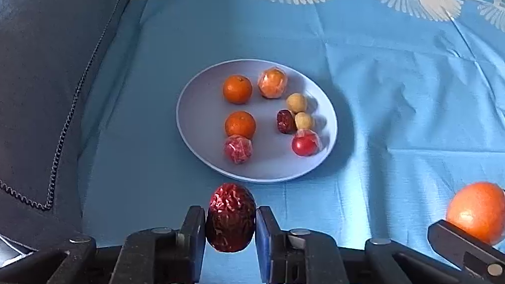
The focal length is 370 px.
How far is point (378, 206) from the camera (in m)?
0.378
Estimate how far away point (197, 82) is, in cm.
45.8
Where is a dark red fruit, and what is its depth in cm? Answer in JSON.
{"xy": [232, 209], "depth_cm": 14.0}
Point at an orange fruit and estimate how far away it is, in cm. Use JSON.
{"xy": [478, 209], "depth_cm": 13.8}
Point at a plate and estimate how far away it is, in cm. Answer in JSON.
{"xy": [202, 108], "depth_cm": 44.3}
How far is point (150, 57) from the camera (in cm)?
50.2
